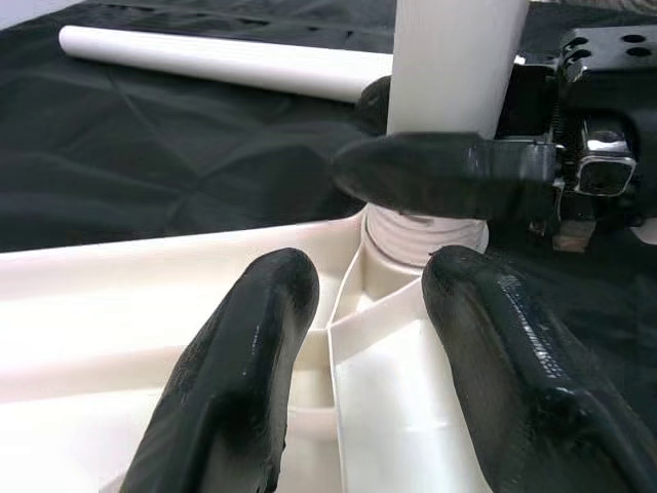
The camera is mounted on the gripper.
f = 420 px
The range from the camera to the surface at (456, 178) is 0.116 m.
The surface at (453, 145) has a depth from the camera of 0.116 m.
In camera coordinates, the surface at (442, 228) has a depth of 0.136 m.
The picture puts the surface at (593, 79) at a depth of 0.116 m.
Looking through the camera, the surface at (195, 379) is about 0.060 m away.
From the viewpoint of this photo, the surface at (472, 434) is 0.075 m away.
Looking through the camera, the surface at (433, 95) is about 0.117 m away.
